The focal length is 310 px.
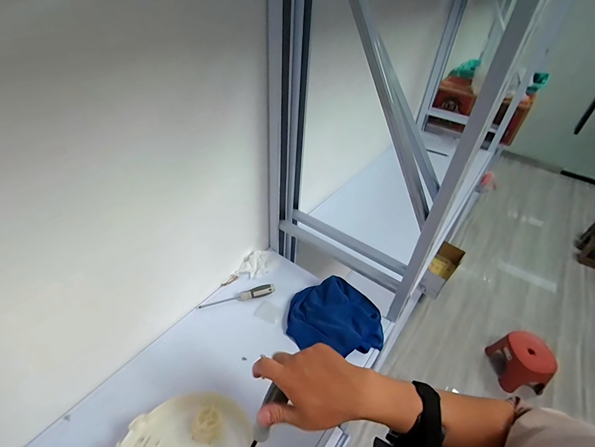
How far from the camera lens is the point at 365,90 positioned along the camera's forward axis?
1.772 ft

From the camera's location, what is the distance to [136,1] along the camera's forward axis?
0.55 metres

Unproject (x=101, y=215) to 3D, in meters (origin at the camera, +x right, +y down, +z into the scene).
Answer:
(-0.434, -0.018, 0.677)

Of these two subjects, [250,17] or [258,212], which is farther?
[258,212]

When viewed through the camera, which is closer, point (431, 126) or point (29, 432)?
point (29, 432)

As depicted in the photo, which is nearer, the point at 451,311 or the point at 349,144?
the point at 349,144

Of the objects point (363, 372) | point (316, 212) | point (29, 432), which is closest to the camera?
point (363, 372)

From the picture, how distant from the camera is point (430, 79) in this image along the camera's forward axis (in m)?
1.74

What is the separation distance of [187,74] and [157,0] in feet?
0.42

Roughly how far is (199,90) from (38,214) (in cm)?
40.4

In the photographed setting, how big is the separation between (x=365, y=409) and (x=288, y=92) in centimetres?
59.4

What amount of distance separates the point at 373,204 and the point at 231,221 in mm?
369

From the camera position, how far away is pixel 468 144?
47.1 centimetres

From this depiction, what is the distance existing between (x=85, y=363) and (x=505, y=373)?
191.0 centimetres

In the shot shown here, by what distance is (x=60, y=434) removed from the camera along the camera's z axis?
54.4 cm

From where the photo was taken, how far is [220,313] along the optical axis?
2.421ft

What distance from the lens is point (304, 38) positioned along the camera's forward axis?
0.62 metres

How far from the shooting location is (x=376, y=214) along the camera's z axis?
2.373ft

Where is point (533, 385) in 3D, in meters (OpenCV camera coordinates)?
(1.215, 0.834, 1.577)

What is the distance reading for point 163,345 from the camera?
682mm

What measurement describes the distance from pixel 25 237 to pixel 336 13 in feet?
2.32

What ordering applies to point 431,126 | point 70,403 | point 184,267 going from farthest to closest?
point 431,126, point 184,267, point 70,403

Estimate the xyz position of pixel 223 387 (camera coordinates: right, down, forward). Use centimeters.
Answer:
(-14.7, 32.6, 60.9)
